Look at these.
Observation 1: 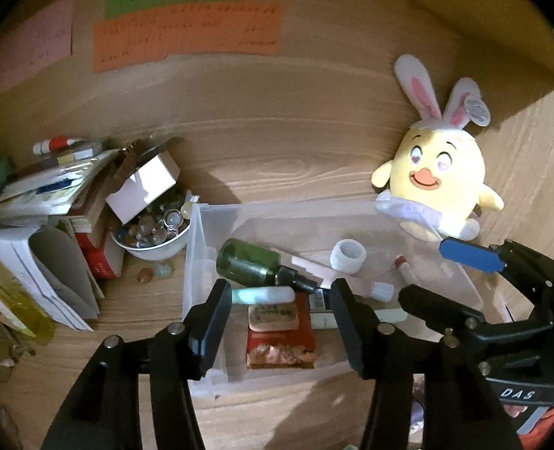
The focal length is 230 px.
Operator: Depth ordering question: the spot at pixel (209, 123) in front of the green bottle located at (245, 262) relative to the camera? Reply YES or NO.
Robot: NO.
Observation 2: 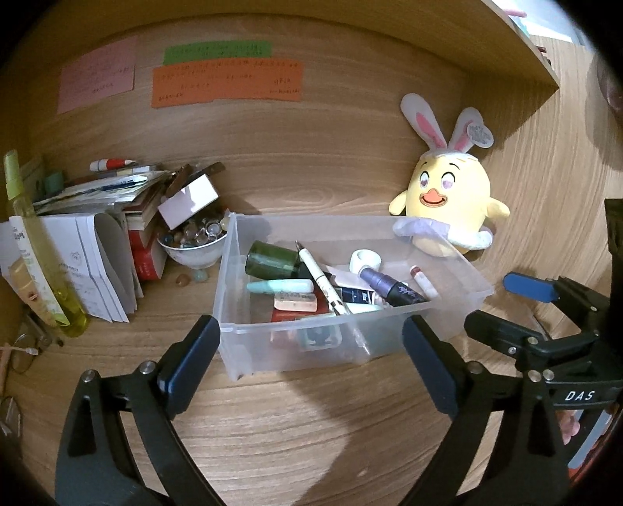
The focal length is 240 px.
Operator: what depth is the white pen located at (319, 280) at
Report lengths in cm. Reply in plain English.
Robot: I'd estimate 24.6 centimetres.
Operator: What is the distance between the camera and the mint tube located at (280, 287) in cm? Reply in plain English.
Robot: It's 23.6 centimetres away.
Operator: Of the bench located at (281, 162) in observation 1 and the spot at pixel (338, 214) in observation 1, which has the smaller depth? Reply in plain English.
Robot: The spot at pixel (338, 214) in observation 1 is closer to the camera.
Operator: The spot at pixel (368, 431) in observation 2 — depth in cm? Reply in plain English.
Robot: Depth: 14.8 centimetres.
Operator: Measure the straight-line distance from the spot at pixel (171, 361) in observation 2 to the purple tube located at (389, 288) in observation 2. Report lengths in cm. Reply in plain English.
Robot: approx 21.6 centimetres
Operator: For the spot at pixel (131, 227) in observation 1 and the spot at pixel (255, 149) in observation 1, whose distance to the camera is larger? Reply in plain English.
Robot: The spot at pixel (255, 149) in observation 1, I'd say.
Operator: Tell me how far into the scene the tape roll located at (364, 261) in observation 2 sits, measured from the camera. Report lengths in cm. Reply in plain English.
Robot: Roughly 30.2 centimetres.
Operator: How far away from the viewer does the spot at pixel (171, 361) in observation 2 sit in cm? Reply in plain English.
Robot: Roughly 6.4 centimetres from the viewpoint.
